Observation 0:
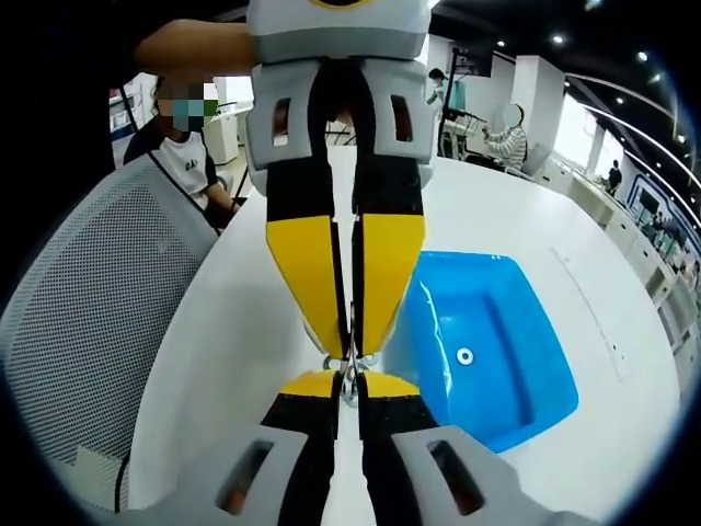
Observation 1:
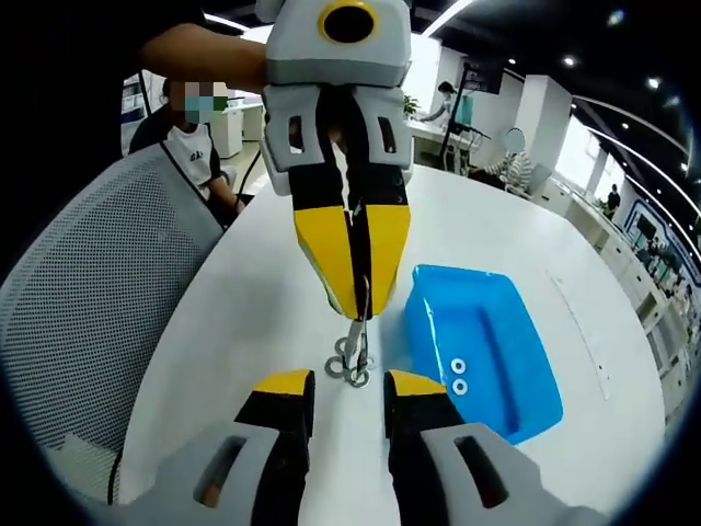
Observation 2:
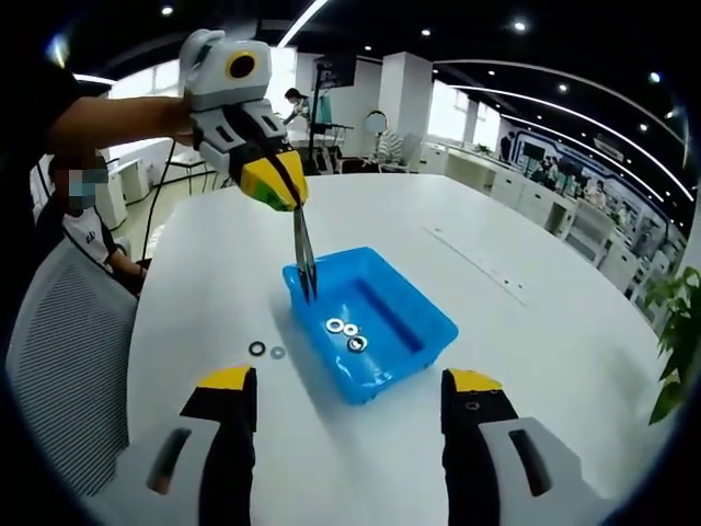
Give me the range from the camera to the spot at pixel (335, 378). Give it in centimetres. Roughly 19.6 cm.
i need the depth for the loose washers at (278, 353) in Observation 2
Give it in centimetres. About 22.2 cm from the camera.
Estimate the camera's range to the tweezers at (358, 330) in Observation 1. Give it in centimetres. 10.1 cm from the camera.
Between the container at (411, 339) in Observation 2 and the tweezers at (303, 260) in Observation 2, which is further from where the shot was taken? That would be the container.
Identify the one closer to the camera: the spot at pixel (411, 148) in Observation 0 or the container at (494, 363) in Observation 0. The spot at pixel (411, 148) in Observation 0 is closer.
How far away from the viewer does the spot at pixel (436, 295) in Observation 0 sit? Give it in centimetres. Close to 22.3 cm.
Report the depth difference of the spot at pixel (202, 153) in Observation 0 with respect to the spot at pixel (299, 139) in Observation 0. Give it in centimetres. By about 55.1 cm.
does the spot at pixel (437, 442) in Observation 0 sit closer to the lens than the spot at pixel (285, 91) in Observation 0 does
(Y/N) Y
